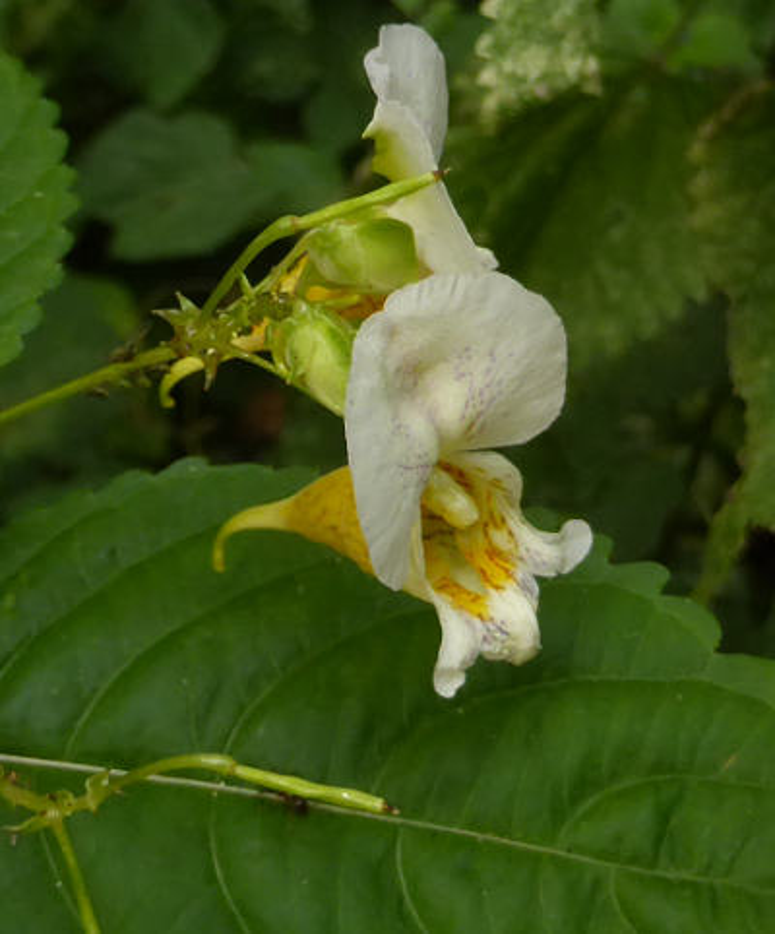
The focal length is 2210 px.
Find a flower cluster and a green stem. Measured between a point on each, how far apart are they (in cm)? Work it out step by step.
Flower cluster: at (436, 404), depth ≈ 16.5 cm
Green stem: at (235, 772), depth ≈ 17.4 cm
Gap across the image ≈ 3.3 cm
Depth gap = 17.4 - 16.5 = 0.9 cm
Total distance = √(gap across the image² + depth gap²) = √(3.3² + 0.9²) = 3.4 cm
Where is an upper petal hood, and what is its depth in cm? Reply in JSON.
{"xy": [442, 394], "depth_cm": 16.5}
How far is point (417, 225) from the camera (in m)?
0.170
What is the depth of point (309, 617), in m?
0.189
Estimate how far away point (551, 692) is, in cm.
18.6
